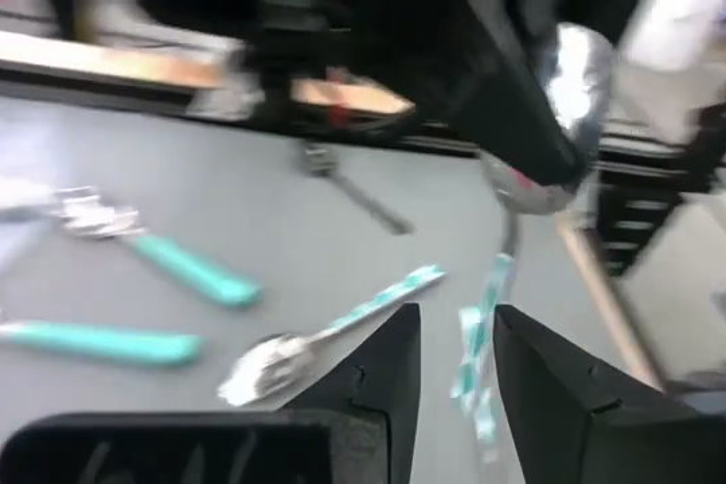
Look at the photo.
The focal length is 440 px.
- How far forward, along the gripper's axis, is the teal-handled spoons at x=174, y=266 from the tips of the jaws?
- 22.6 centimeters
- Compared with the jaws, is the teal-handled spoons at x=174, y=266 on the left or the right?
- left
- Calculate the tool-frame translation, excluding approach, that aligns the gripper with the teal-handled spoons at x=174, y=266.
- left by 20.9 centimeters / down by 8.0 centimeters
